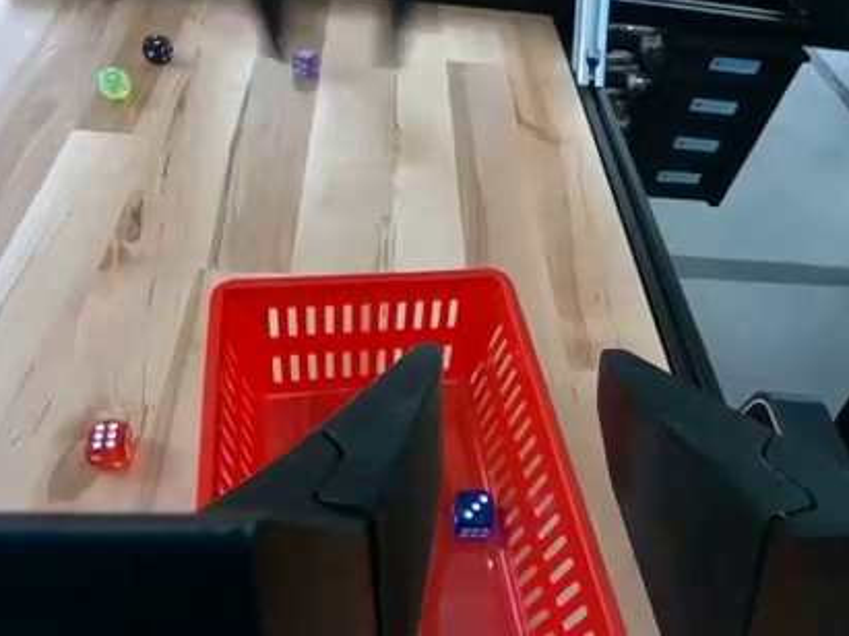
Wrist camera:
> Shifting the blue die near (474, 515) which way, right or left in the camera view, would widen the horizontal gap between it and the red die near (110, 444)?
right
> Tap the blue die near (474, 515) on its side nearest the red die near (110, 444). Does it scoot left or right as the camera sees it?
right
